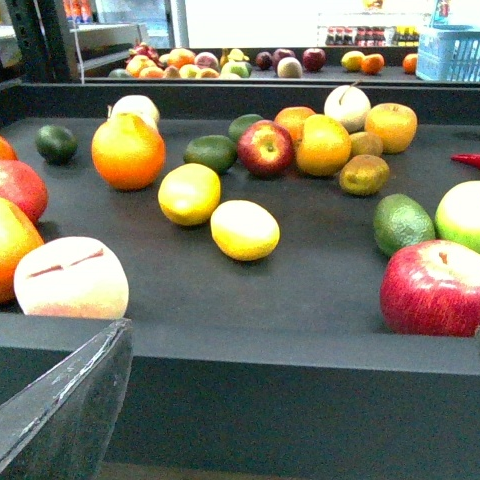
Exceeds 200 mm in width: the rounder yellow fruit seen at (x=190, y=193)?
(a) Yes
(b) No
b
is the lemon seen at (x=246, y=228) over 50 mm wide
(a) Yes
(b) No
a
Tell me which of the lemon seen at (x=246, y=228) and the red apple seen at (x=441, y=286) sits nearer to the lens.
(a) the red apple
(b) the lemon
a
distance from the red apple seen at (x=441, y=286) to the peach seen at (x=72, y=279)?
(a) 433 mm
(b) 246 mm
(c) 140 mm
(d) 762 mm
b
